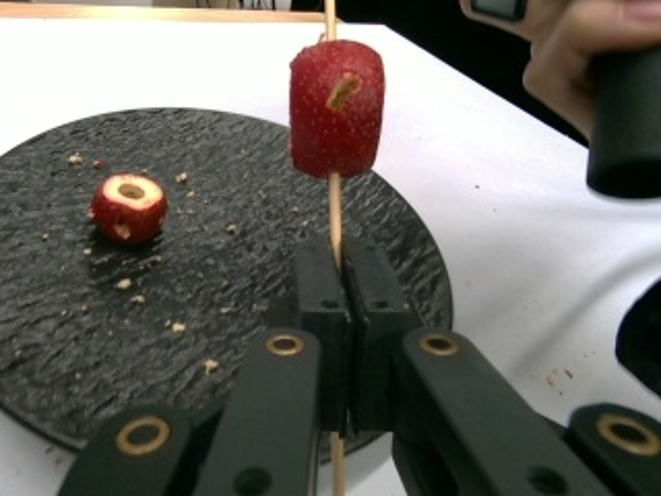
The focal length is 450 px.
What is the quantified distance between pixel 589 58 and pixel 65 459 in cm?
19.4

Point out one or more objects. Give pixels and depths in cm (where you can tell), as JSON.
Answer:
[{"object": "wooden skewer", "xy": [335, 211]}, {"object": "black plate", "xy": [7, 271], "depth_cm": 15.1}]

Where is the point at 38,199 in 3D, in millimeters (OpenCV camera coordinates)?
(-126, -21, 182)

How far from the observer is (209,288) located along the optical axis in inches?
7.25

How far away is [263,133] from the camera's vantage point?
266mm

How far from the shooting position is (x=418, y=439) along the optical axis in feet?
0.23

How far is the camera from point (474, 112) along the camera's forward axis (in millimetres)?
440

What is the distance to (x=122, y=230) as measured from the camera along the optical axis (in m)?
0.18

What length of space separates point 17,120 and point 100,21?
17.8 centimetres

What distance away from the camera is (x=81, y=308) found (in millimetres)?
155

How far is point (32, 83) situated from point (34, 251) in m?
0.17

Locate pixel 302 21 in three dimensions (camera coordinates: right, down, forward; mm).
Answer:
(-33, -257, 507)

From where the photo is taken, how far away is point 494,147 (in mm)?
394

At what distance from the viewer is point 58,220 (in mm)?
180

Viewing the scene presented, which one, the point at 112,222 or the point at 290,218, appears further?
the point at 290,218

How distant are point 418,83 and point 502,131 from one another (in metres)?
0.10

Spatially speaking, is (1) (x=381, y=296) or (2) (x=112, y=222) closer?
(1) (x=381, y=296)

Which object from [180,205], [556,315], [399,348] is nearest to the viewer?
[399,348]
